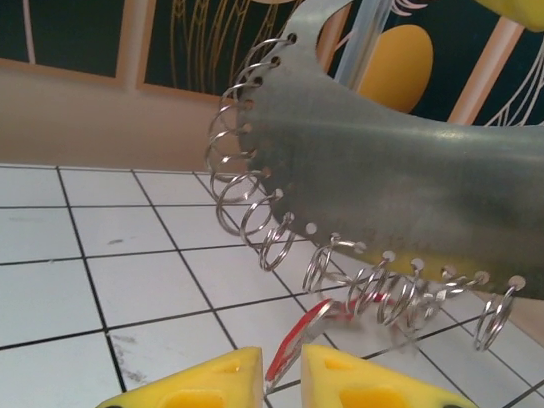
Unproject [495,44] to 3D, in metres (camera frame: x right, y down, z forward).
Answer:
(0.336, -0.239, 0.596)

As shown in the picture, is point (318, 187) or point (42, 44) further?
point (42, 44)

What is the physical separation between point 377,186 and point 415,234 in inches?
0.77

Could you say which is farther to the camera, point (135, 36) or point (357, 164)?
point (135, 36)

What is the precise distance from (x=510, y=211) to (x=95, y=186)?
1.681 feet

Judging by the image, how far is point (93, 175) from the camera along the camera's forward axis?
548 millimetres

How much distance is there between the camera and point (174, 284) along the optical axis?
401mm

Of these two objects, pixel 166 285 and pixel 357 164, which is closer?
pixel 357 164

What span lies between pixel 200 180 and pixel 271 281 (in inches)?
9.89

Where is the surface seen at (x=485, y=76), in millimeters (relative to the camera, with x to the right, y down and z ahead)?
(328, -195, 608)

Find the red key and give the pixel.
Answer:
(304, 327)

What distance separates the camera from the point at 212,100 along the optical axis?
70.2 cm

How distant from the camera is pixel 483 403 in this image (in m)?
0.377

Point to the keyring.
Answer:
(395, 298)

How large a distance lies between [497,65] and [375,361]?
0.481m

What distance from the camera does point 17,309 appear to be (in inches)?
12.48

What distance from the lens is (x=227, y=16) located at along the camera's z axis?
645 mm

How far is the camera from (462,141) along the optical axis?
119 millimetres

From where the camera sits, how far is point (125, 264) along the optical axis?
0.406 metres
